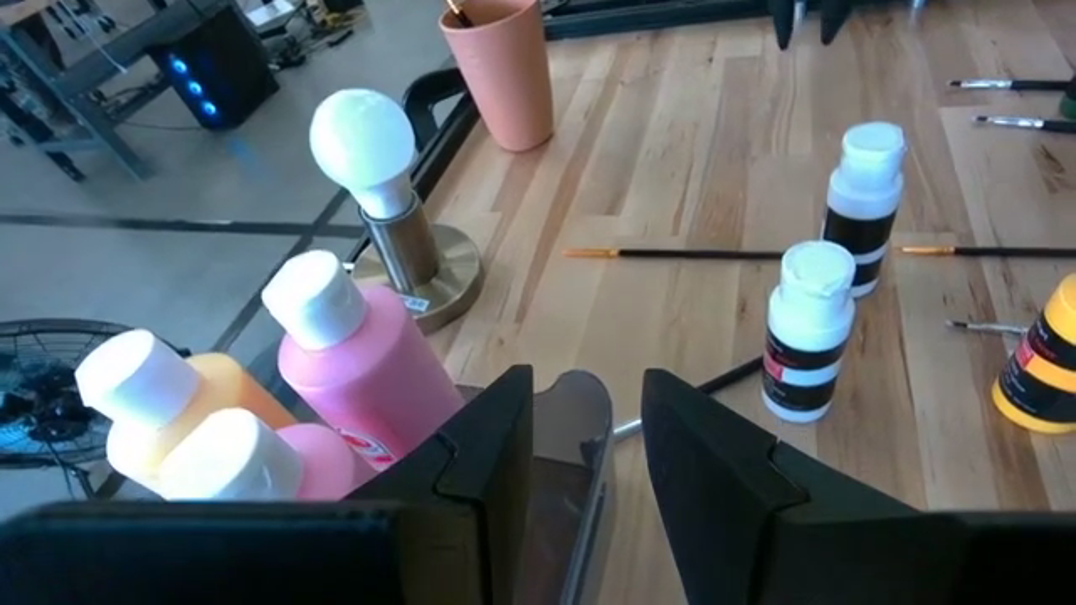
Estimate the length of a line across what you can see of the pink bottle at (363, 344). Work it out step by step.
Actual size ~ 4.5 cm
Opposite edges: (304, 398), (404, 308)
Size in the image = sqrt((404 - 304)**2 + (398 - 308)**2) = 135 px
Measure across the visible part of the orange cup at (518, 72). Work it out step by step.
Actual size ~ 7.2 cm
Opposite edges: (466, 79), (549, 68)
Size in the image = sqrt((549 - 466)**2 + (79 - 68)**2) = 84 px
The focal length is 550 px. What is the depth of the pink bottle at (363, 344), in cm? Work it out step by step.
Depth = focal length * actual size / size in the image = 550 * 4.5 / 135 = 18.3 cm
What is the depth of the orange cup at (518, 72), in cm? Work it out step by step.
Depth = focal length * actual size / size in the image = 550 * 7.2 / 84 = 47.1 cm
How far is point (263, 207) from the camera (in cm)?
235.2
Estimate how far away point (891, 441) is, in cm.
25.8
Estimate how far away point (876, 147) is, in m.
0.25
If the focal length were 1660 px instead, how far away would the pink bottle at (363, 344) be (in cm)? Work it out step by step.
Depth = focal length * actual size / size in the image = 1660 * 4.5 / 135 = 55.3 cm
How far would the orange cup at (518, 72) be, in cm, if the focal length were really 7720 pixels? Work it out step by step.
Depth = focal length * actual size / size in the image = 7720 * 7.2 / 84 = 661.7 cm
